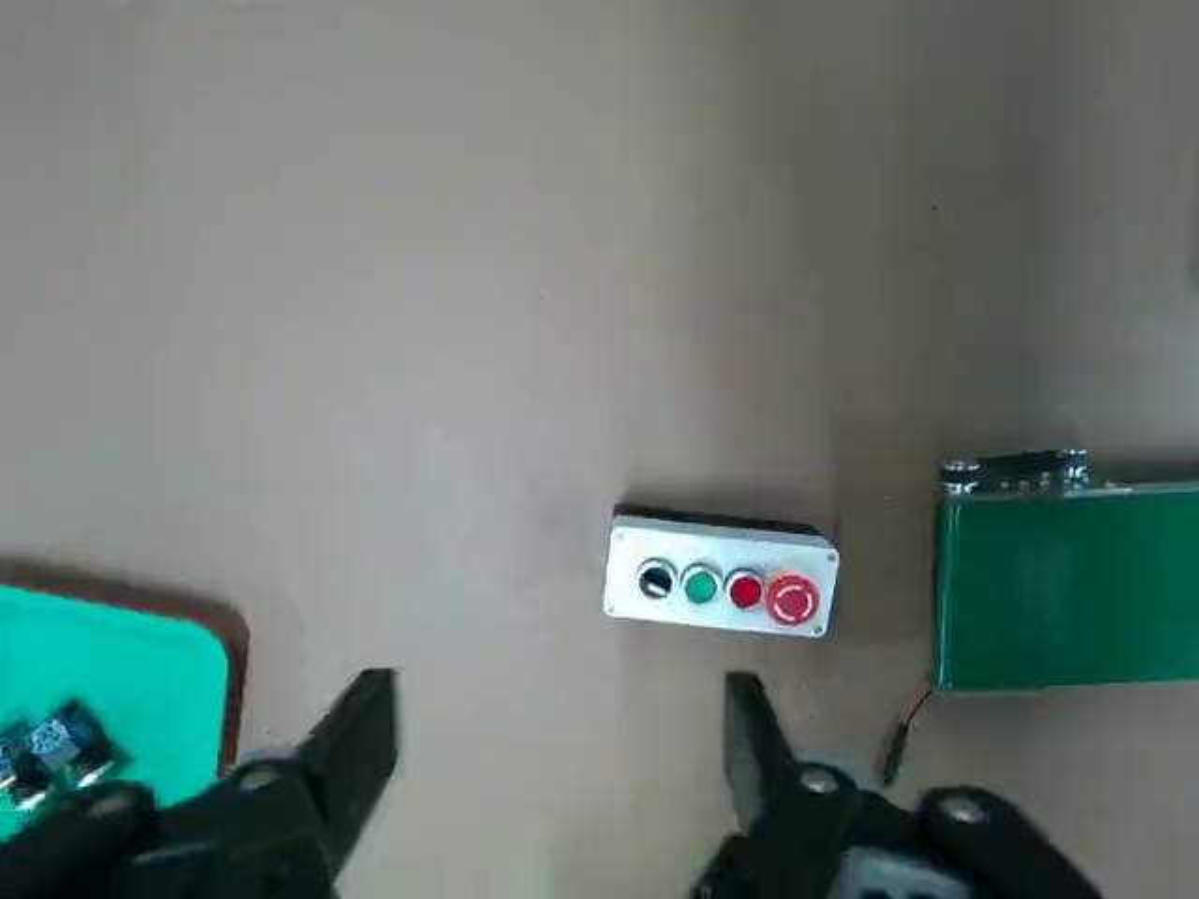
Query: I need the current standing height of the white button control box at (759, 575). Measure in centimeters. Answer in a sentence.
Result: As it sits, the white button control box at (759, 575) is 8.8 centimetres tall.
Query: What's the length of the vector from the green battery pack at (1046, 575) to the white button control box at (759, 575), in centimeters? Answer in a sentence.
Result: distance from the green battery pack at (1046, 575) to the white button control box at (759, 575) is roughly 21.9 centimetres
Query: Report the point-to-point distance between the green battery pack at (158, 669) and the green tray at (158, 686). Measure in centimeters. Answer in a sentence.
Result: The green tray at (158, 686) lies at a distance from the green battery pack at (158, 669) of about 1.6 centimetres.
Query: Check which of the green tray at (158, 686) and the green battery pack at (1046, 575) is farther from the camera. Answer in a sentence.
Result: As for the green tray at (158, 686) and the green battery pack at (1046, 575), the farther away is the green tray.
